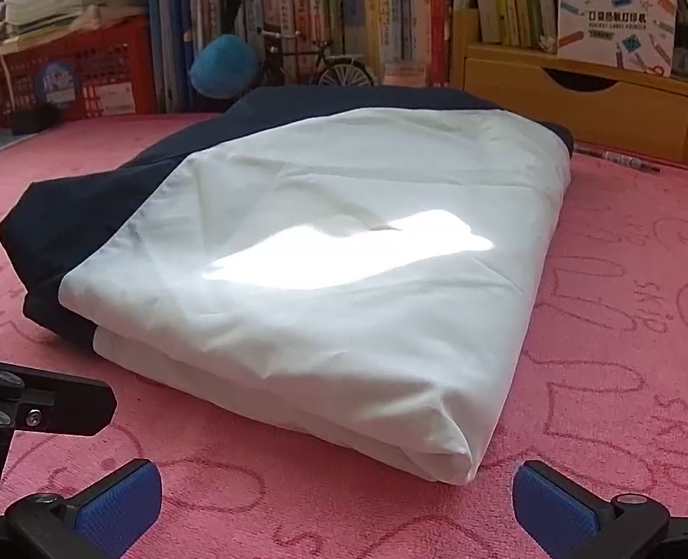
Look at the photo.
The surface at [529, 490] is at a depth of 0.116 m.
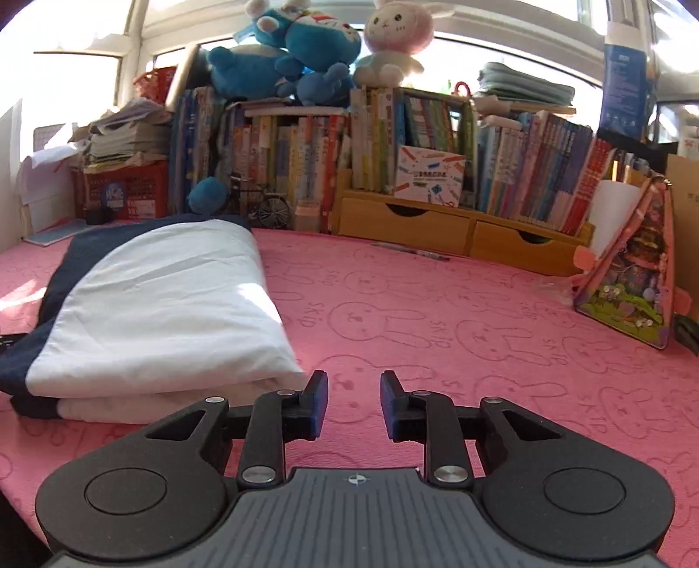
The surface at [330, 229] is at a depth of 0.592 m.
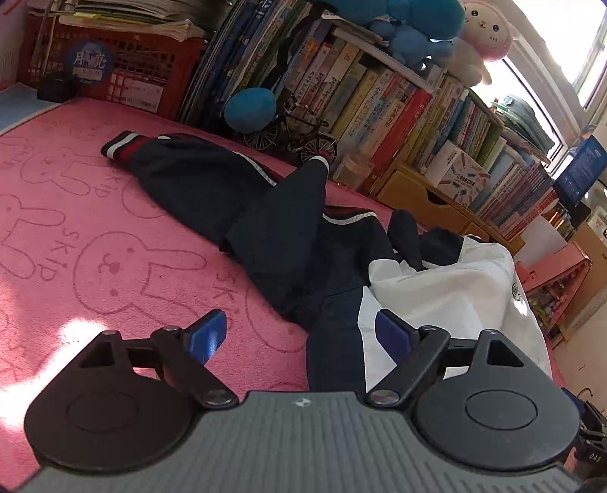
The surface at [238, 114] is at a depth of 0.362 m.
